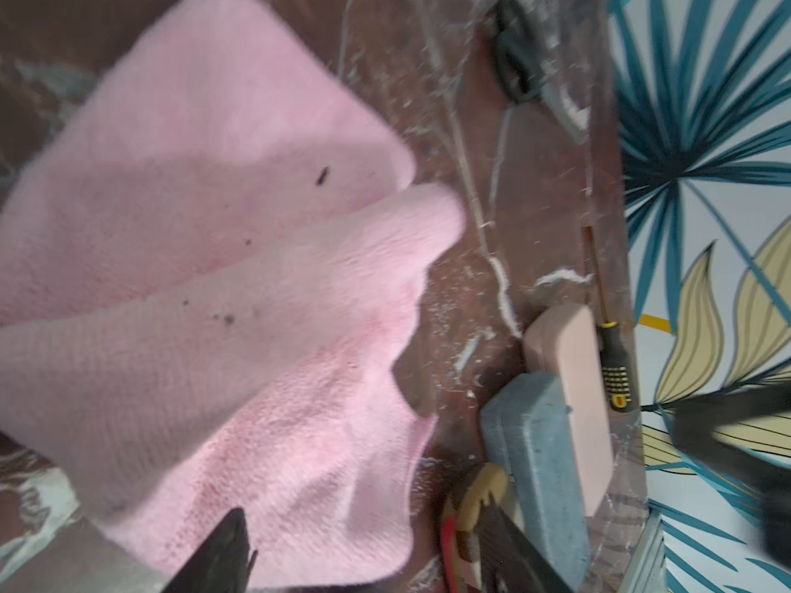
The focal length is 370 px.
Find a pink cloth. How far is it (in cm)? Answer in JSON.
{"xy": [194, 194], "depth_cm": 13.5}
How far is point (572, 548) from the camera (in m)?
0.276
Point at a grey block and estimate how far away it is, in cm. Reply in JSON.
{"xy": [527, 434], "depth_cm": 23.2}
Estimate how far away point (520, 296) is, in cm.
29.3
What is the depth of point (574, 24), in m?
0.366
